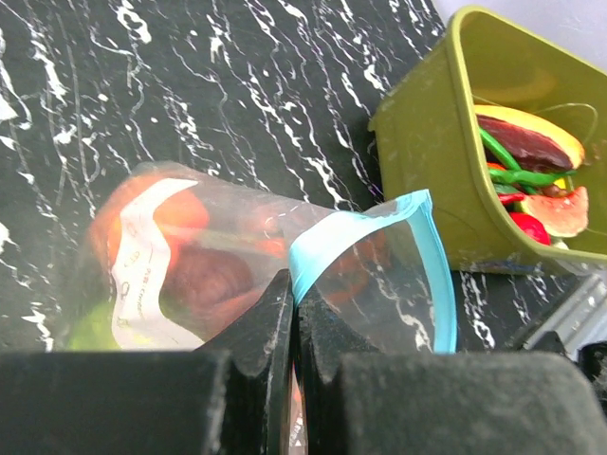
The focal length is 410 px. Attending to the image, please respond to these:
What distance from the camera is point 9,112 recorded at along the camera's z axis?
0.34 metres

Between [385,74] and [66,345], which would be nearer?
[66,345]

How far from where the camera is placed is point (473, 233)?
0.39m

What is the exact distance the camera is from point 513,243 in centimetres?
36.0

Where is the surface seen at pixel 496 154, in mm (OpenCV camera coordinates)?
(264, -100, 560)

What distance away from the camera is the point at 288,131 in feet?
1.57

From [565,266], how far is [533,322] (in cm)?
14.6

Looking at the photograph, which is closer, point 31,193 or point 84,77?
point 31,193

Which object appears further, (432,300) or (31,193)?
(31,193)

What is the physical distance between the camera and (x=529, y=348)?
580mm

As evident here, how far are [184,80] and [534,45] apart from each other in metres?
0.42

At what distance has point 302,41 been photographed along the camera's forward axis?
0.53m

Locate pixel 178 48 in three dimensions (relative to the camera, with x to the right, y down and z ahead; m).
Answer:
(-0.134, -0.192, 0.439)

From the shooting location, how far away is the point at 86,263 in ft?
1.09

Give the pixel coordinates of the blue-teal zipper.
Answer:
[361,227]

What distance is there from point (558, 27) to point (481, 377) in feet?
2.55

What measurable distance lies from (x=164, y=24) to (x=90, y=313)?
311 mm

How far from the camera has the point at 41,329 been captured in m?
0.31
